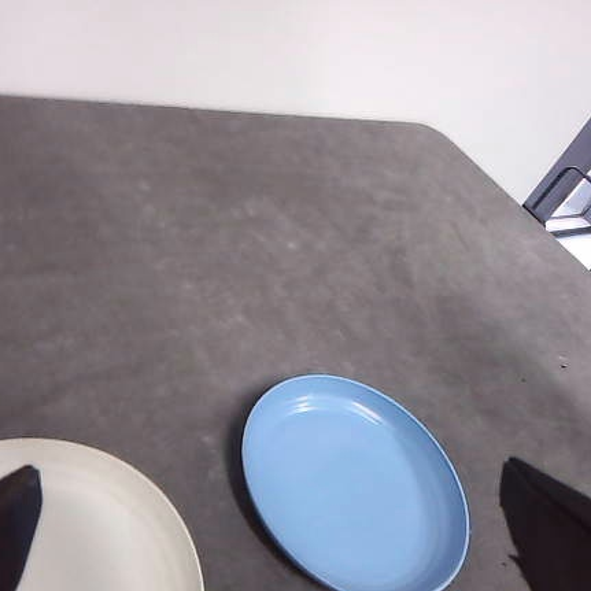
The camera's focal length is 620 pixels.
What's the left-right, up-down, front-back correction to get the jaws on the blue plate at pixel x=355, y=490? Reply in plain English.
The move is 2.6 inches to the right, 9.1 inches down and 12.9 inches forward.
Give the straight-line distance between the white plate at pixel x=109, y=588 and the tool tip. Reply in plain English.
About 12.4 inches straight-line.
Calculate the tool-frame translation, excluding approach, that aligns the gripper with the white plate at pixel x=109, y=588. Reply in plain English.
To line the gripper up with the white plate at pixel x=109, y=588 in its own frame, it should move 4.1 inches to the left and 8.5 inches down.
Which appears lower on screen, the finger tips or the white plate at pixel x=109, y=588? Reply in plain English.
In the image, the white plate at pixel x=109, y=588 appears lower than the finger tips.
